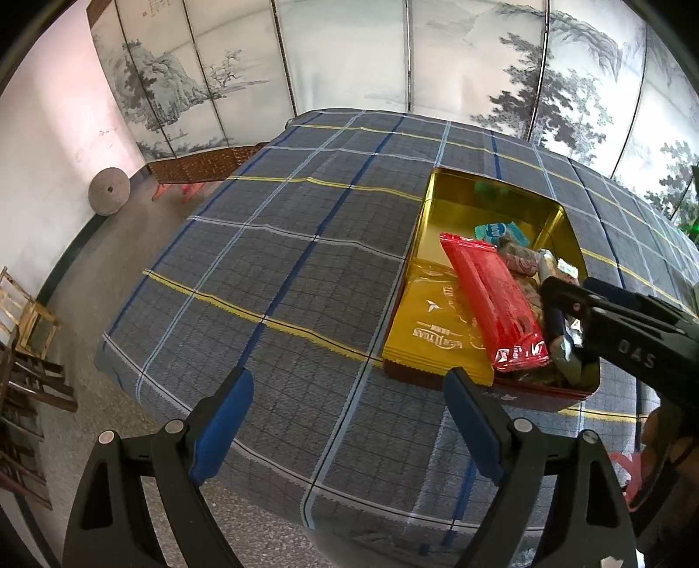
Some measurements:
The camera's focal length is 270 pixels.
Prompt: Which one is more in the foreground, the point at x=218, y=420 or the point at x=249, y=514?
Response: The point at x=218, y=420

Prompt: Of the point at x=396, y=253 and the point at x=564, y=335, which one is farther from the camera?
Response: The point at x=396, y=253

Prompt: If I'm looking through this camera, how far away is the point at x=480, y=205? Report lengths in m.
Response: Roughly 0.294 m

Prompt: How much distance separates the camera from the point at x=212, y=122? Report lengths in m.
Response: Roughly 1.109 m

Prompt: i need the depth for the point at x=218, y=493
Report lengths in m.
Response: Roughly 0.628 m

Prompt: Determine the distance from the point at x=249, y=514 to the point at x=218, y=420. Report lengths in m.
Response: Roughly 0.863 m

